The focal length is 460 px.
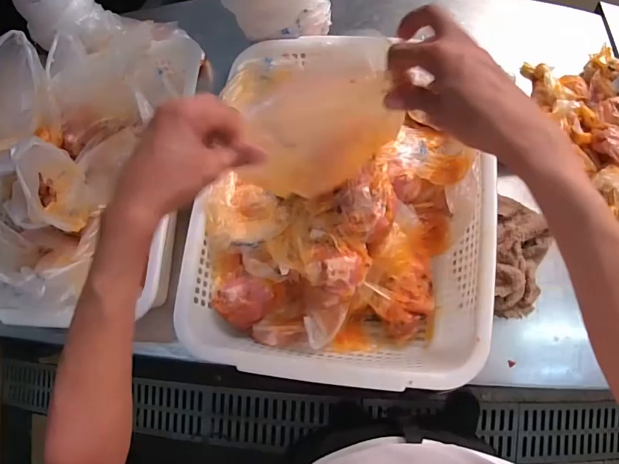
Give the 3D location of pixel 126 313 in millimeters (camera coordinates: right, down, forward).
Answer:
(-139, 57, 325)

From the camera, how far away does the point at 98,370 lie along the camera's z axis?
0.30 m

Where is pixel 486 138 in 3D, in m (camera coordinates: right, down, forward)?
(0.112, -0.064, 0.279)

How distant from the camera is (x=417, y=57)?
0.30 metres

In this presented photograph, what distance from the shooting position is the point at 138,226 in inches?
12.00

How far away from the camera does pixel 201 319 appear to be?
51.2cm

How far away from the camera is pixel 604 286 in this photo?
25.8 centimetres

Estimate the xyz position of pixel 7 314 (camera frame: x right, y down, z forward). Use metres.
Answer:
(-0.432, 0.095, 0.543)

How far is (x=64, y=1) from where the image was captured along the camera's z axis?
66.3 cm

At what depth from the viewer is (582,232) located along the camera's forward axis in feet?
0.86

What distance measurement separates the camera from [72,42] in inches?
23.08

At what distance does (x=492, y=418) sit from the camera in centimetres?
130.7
